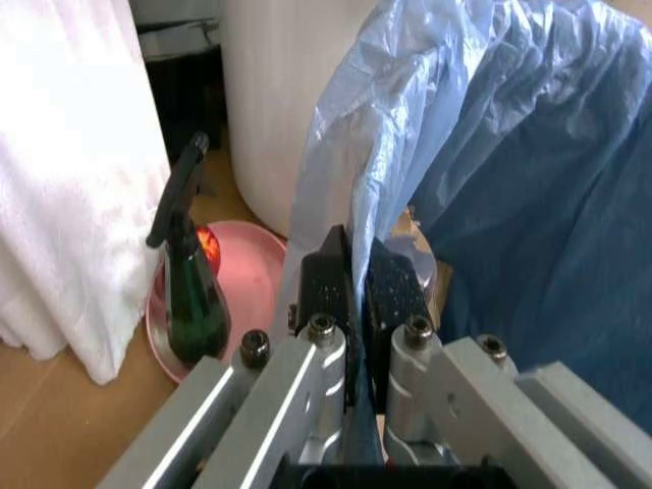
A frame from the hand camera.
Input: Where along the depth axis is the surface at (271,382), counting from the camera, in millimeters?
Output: The depth is 73 mm.
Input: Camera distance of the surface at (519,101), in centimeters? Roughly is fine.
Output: 18 cm.
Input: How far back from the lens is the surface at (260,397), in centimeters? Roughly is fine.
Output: Depth: 7 cm.
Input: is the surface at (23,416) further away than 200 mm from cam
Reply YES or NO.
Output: YES.
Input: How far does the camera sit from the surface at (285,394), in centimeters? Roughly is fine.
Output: Around 7 cm.
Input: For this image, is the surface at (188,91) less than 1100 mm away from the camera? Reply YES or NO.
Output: YES.
